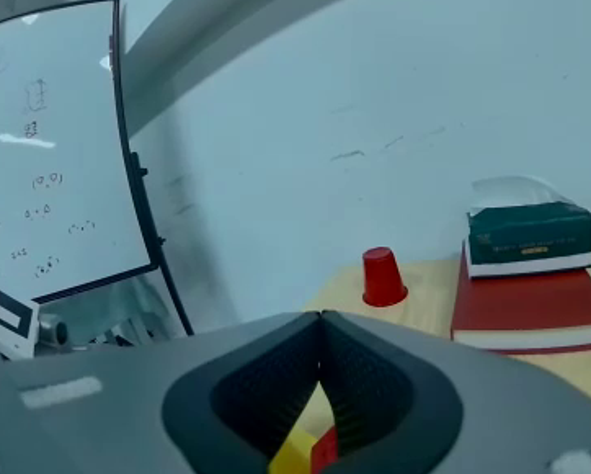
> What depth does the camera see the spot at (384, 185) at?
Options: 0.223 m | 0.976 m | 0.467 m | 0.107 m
0.467 m
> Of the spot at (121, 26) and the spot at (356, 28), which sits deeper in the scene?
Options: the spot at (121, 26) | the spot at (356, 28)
the spot at (121, 26)
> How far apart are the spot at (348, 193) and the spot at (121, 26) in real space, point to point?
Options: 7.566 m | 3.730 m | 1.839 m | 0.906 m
0.906 m
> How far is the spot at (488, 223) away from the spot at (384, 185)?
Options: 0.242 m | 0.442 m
0.242 m
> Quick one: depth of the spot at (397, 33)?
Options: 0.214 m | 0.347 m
0.347 m
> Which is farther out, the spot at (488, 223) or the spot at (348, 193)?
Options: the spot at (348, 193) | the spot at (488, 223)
the spot at (348, 193)
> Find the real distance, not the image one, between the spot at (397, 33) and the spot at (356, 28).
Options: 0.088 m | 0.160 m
0.088 m
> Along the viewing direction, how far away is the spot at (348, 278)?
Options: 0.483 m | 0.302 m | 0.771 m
0.483 m
